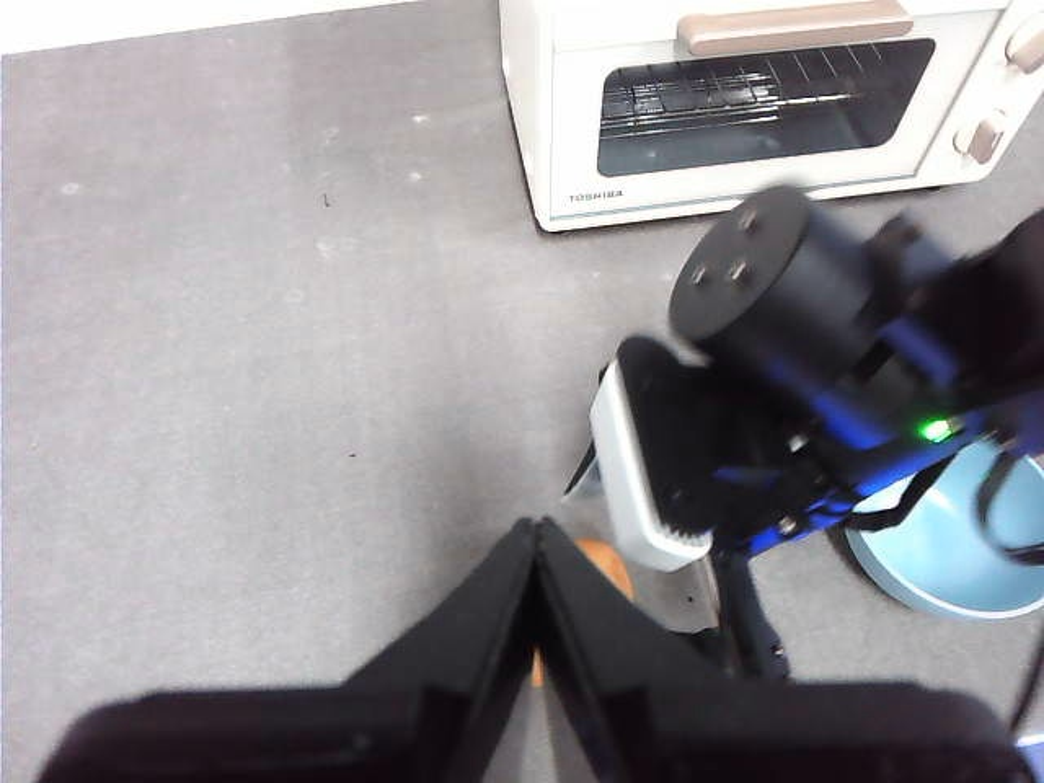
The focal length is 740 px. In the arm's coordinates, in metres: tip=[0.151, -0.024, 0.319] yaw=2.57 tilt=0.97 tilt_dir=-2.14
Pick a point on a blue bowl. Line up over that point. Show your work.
Blue bowl: at (979, 553)
Spot straight below the gripper: below the image
Error right in the image ≈ 0.258 m
Error up in the image ≈ 0.127 m
Image right, in the arm's axes = (cos(yaw), sin(yaw)) = (cos(2.57), sin(2.57)) = (-0.841, 0.541)
Image up, in the arm's axes = (-sin(yaw), cos(yaw)) = (-0.541, -0.841)
Move = error right × image right + error up × image up = 0.258 × (-0.841, 0.541) + 0.127 × (-0.541, -0.841) = (-0.286, 0.033) m
Goal = tip + move = (0.151, -0.024) + (-0.286, 0.033) = (-0.135, 0.009) m
Distance to move = √((-0.286)² + 0.033²) = 0.288 m
Lined up already (within 0.02 m)? 0.288 ≥ 0.02, so no
